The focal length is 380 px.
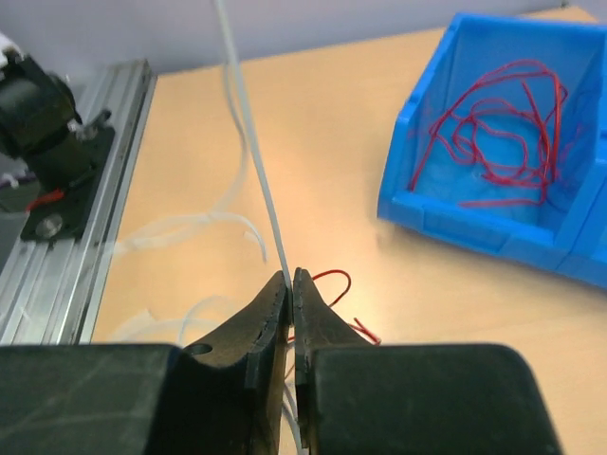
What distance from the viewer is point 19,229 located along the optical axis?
430 mm

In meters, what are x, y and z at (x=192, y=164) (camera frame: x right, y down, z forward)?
(-0.141, -0.082, 0.465)

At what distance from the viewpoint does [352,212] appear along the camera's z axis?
1.283 feet

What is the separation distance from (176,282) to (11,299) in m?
0.171

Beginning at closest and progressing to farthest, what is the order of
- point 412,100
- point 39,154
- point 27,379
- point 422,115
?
1. point 27,379
2. point 412,100
3. point 422,115
4. point 39,154

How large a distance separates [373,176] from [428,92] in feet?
0.368

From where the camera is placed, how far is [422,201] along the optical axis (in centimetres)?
32.0

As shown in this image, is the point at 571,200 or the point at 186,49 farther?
the point at 186,49

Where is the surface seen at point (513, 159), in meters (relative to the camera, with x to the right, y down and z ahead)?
(0.226, -0.076, 0.403)

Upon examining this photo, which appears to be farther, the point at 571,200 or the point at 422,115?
the point at 422,115

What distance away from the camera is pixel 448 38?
1.202ft

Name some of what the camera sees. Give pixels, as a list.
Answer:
- white cable (256, 160)

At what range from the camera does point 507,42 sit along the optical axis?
1.274ft

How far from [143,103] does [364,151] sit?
348 millimetres

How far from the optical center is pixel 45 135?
15.24 inches

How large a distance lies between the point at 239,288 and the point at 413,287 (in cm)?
16.0

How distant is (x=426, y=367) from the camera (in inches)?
1.28

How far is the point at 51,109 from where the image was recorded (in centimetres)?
37.4
